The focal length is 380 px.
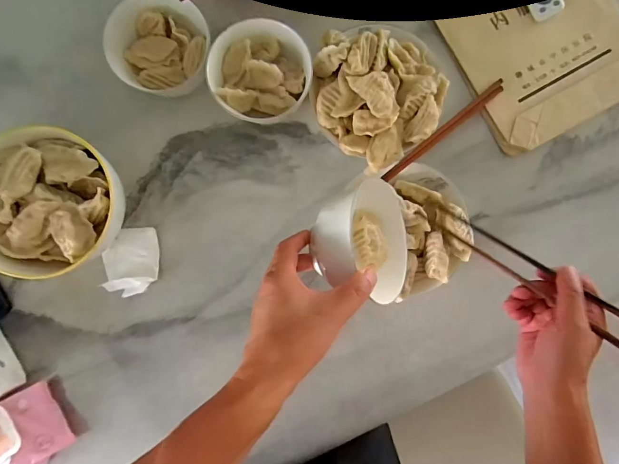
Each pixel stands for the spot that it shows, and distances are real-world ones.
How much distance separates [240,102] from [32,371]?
45.2 centimetres

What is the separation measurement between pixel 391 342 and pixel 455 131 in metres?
0.308

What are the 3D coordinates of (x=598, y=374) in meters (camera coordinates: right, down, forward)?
(1.039, 0.511, 1.246)

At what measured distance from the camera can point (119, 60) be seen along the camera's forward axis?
499mm

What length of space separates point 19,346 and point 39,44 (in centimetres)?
41.3

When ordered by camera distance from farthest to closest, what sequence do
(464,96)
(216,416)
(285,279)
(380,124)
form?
1. (464,96)
2. (380,124)
3. (285,279)
4. (216,416)

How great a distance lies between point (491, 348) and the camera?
503 millimetres

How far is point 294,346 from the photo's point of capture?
0.283m

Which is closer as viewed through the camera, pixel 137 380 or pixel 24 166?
pixel 24 166

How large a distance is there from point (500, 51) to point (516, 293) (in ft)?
1.138

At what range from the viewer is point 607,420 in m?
1.246

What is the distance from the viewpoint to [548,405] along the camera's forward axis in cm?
33.5

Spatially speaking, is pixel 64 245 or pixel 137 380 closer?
pixel 64 245

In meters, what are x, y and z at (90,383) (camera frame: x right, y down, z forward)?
(-0.297, 0.207, 0.550)

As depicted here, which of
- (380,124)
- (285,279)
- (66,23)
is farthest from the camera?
(66,23)

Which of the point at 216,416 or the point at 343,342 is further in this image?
the point at 343,342

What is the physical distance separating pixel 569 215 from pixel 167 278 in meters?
0.576

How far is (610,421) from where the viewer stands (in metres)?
1.244

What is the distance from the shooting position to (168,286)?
1.778 feet

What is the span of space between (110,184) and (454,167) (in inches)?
17.06

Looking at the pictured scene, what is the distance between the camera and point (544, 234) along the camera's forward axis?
0.506 meters

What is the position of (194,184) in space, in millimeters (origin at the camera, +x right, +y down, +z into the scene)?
(-156, -66, 540)

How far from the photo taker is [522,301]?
0.374 meters
